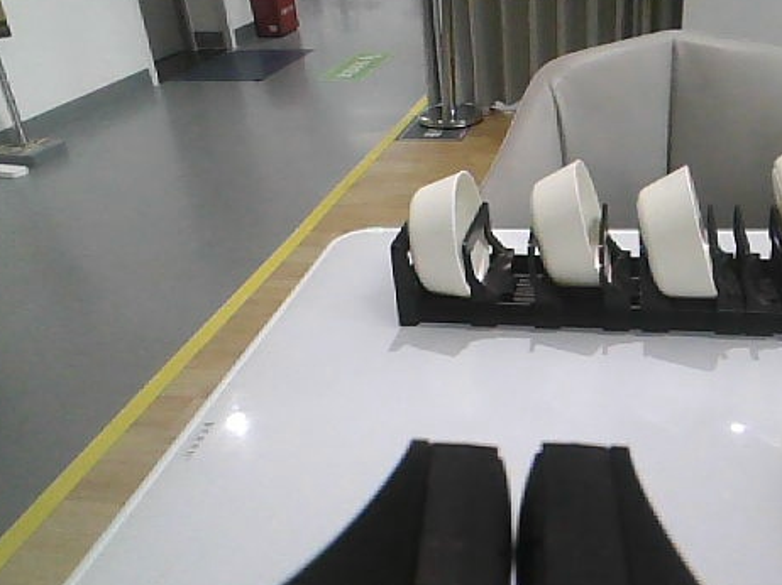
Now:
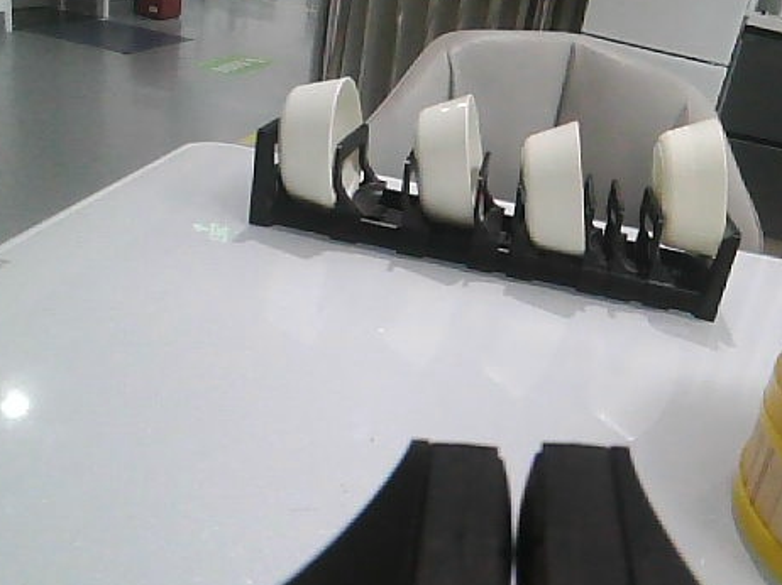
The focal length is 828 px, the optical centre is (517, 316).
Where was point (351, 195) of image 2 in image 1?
[483, 278]
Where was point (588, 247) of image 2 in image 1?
[719, 287]
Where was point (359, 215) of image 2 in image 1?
[494, 299]
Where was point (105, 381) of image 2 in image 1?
[311, 542]
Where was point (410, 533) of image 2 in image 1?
on the gripper
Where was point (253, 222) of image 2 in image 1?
[402, 324]
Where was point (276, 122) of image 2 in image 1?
[405, 229]
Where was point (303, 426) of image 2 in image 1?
hidden
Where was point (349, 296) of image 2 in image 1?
[499, 392]
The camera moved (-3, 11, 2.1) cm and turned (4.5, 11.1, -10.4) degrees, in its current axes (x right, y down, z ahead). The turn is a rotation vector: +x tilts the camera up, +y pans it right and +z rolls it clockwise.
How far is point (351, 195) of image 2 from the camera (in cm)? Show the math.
In image 1: (483, 278)
Lens distortion: small
Corrected for the turn = (483, 278) rotated by (-4.5, -11.1, 10.4) degrees = (322, 322)
Disparity in y = 322 − 195 = 127 px
Pixels from centre = 322 − 316 = 6 px
Depth = (focal length × move down − pixels from centre × move ahead) ÷ disparity = (828 × 11 − 6 × 2.1) ÷ 127 = (9108 − 12.6) ÷ 127 = 9095.4 ÷ 127 = 71.6 cm
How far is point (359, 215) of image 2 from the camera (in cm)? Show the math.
In image 1: (494, 299)
Lens distortion: small
Corrected for the turn = (494, 299) rotated by (-4.5, -11.1, 10.4) degrees = (329, 346)
Disparity in y = 346 − 215 = 131 px
Pixels from centre = 346 − 316 = 30 px
Depth = (focal length × move down − pixels from centre × move ahead) ÷ disparity = (828 × 11 − 30 × 2.1) ÷ 131 = (9108 − 63) ÷ 131 = 9045 ÷ 131 = 69.0 cm
